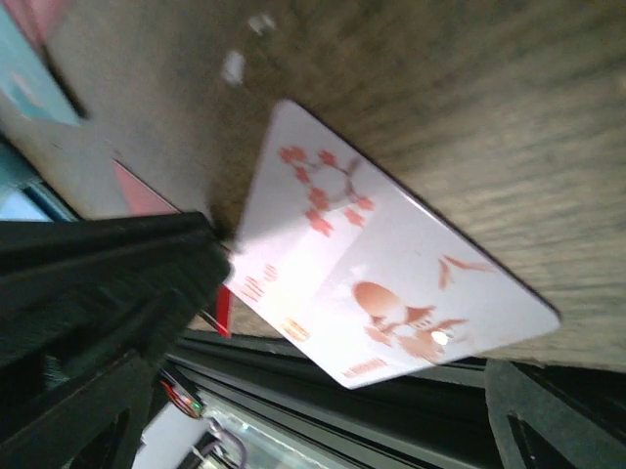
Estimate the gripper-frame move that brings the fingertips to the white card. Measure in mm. 9 right; 30 up; 3 back
